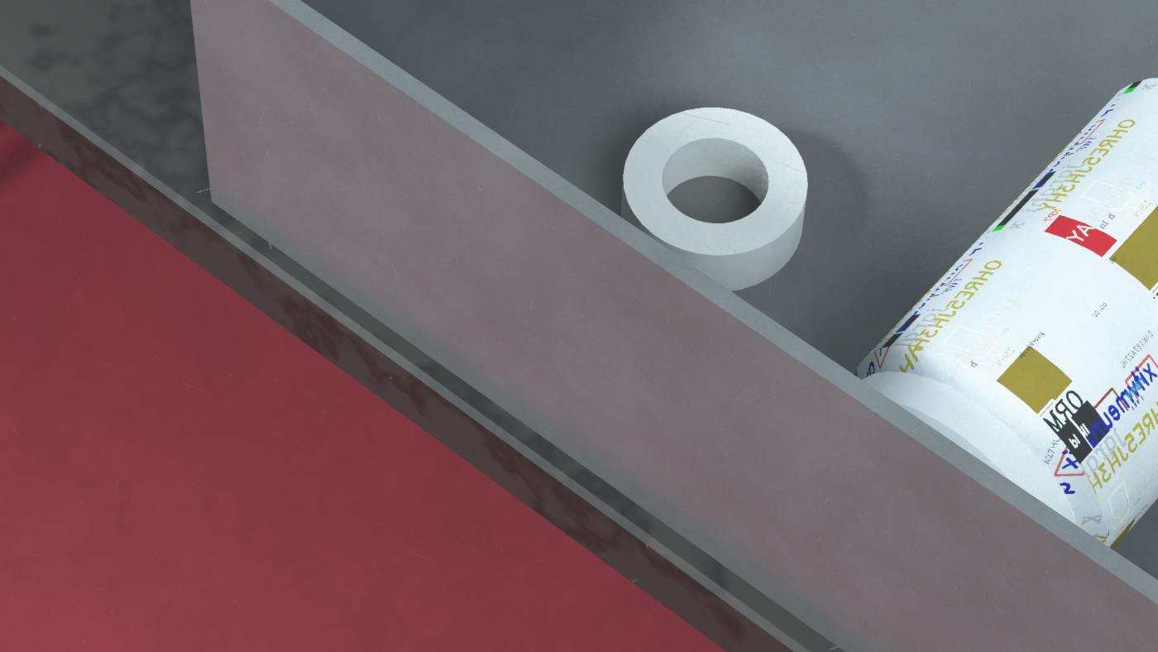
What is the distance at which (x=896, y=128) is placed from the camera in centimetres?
111.1

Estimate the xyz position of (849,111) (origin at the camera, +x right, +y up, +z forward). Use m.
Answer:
(0.084, 0.067, 1.115)

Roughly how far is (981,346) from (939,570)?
0.06 m

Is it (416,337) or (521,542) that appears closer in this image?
(416,337)

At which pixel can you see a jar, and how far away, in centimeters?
(1053, 331), 96.5 centimeters

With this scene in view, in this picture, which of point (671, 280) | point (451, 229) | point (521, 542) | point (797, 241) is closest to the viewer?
point (671, 280)

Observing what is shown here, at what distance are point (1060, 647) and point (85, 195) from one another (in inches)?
50.82

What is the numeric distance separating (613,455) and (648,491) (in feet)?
0.05

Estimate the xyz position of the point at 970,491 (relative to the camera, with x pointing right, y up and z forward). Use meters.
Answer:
(0.099, -0.042, 0.906)

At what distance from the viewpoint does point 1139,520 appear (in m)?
1.03

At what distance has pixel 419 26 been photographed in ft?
3.70

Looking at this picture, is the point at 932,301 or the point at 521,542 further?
the point at 521,542

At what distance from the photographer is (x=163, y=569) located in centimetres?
199.3

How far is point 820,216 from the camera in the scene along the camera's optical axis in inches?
42.97

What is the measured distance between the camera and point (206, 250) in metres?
1.10

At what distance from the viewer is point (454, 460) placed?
2038 millimetres

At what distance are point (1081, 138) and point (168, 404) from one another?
110.1 cm

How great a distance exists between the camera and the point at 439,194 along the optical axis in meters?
0.99
